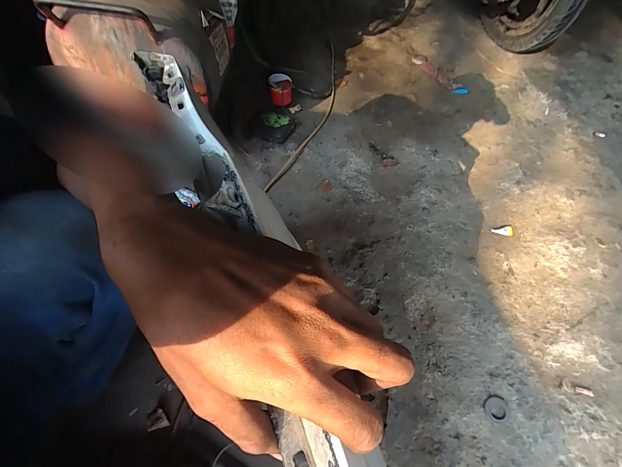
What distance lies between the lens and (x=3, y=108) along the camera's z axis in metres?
0.639

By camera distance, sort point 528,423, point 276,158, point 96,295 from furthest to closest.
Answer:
point 276,158
point 528,423
point 96,295

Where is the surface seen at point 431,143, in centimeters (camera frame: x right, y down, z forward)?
(37.9, -28.4, 93.2)

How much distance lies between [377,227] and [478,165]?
1.352 ft

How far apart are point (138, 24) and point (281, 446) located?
60.9 centimetres

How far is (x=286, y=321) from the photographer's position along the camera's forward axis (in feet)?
0.435

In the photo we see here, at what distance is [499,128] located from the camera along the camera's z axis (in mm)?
972

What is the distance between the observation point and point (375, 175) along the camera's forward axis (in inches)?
34.07

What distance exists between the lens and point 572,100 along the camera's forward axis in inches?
40.64

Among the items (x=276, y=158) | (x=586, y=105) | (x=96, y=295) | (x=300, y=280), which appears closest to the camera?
(x=300, y=280)

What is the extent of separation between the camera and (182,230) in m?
0.147

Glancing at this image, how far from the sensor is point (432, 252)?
72.4 cm

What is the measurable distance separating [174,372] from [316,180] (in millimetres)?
756

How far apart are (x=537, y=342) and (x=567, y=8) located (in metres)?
0.989

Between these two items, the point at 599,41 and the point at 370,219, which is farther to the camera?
the point at 599,41

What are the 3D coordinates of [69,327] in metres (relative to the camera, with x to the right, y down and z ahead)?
(-0.198, 0.077, 0.239)

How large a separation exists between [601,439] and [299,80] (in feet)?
3.972

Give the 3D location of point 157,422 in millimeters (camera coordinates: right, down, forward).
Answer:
(-275, 339, 527)

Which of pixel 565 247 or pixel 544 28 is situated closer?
pixel 565 247

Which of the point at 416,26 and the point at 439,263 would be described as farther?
the point at 416,26

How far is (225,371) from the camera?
125mm

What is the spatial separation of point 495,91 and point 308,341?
127.1 cm

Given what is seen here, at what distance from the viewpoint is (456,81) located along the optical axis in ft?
3.579
